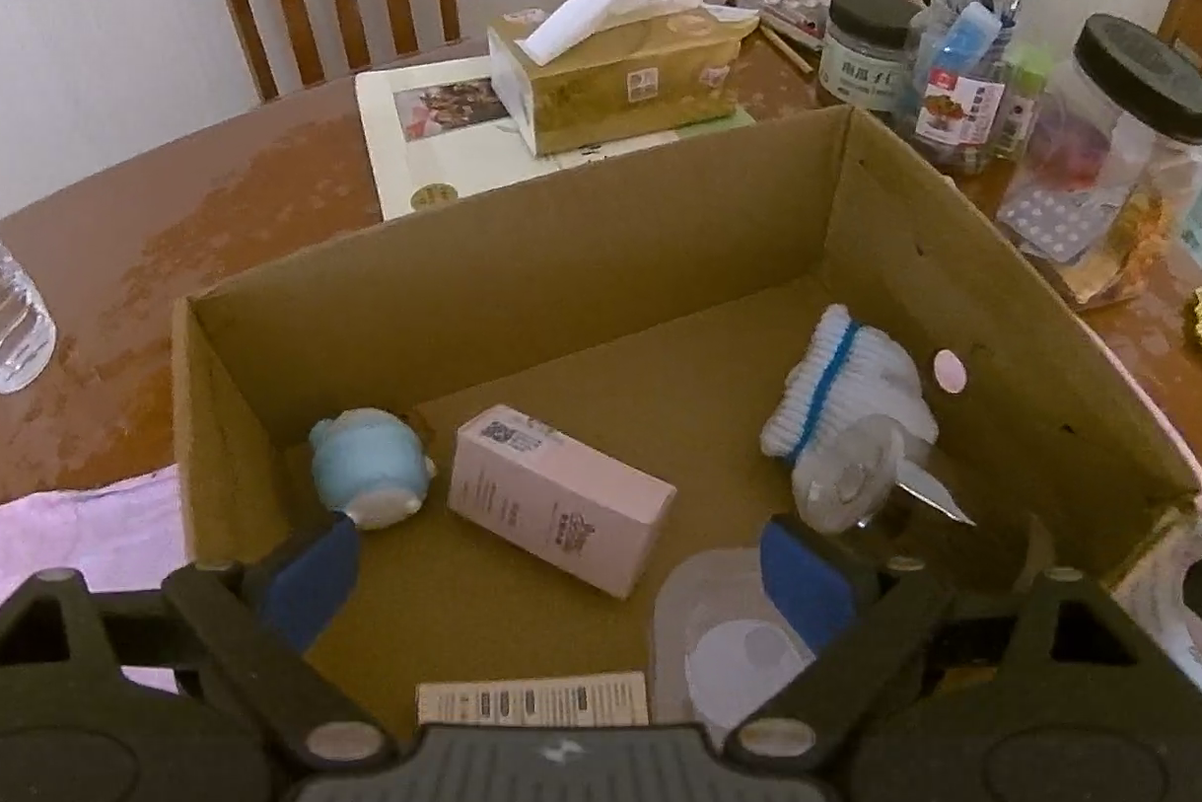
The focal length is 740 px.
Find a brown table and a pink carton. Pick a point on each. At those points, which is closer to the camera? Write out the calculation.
Brown table: at (106, 240), depth ~ 41.1 cm
Pink carton: at (560, 498), depth ~ 24.1 cm
Depths: 24.1 < 41.1
Closer to the camera: pink carton
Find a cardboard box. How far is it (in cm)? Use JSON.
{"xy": [530, 240], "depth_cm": 26.8}
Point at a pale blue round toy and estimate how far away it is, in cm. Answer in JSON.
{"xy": [370, 467], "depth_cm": 25.1}
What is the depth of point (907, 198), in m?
0.268
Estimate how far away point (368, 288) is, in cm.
25.4
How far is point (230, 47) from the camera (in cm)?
99.4
